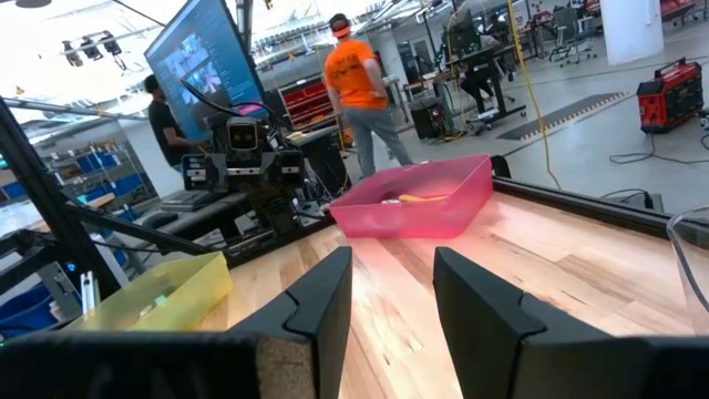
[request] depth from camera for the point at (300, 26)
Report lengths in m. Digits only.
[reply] 4.49
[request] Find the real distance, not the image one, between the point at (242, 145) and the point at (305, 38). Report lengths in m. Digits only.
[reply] 4.45
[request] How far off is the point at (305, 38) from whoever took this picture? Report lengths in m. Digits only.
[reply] 4.53
